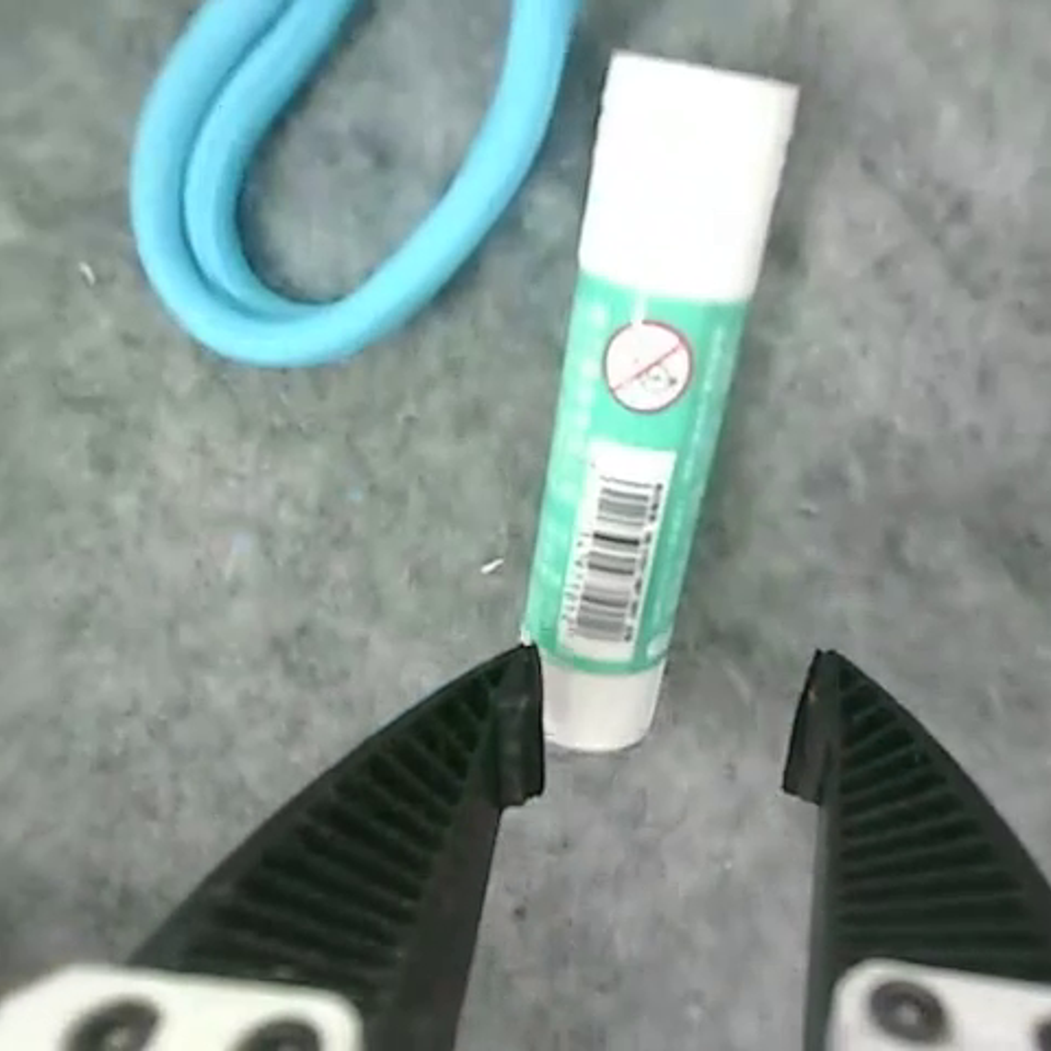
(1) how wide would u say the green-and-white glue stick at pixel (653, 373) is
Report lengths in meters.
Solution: 0.019 meters
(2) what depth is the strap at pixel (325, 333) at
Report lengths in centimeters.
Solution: 12.1 centimeters
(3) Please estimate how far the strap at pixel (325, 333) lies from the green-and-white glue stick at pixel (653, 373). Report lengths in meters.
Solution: 0.042 meters
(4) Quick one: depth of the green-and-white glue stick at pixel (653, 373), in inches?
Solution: 4.3 inches
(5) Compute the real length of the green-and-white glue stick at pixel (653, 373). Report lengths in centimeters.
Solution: 8.4 centimeters
